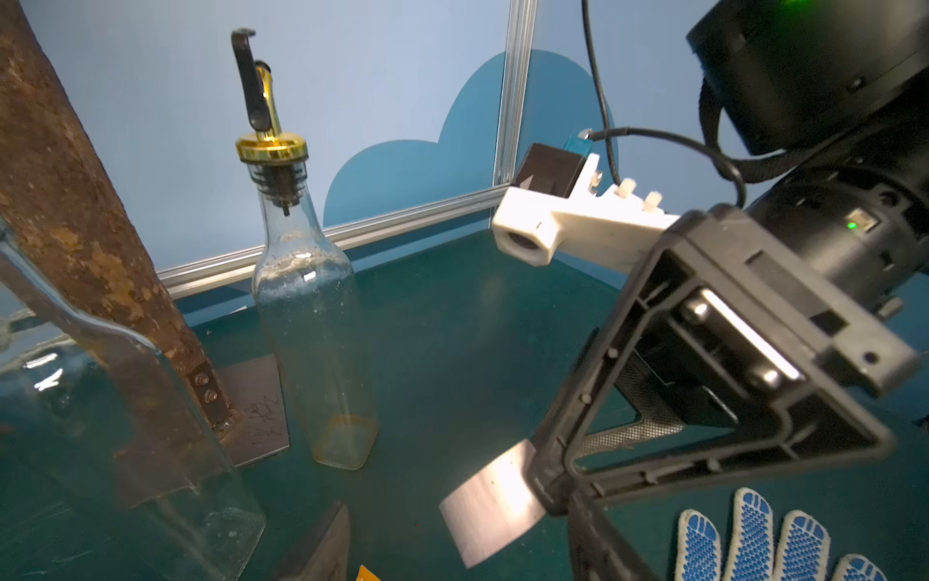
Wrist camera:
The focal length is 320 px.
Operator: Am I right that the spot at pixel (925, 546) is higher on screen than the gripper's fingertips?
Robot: No.
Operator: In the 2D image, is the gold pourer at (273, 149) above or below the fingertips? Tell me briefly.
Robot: In the 2D image, the gold pourer at (273, 149) is above the fingertips.
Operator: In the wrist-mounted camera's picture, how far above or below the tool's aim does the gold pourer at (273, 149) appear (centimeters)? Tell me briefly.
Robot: Go 8.4 cm up.
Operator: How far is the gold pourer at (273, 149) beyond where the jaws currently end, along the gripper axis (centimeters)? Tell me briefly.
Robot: Approximately 12.3 cm.
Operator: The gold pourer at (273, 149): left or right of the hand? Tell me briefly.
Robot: I'd say left.
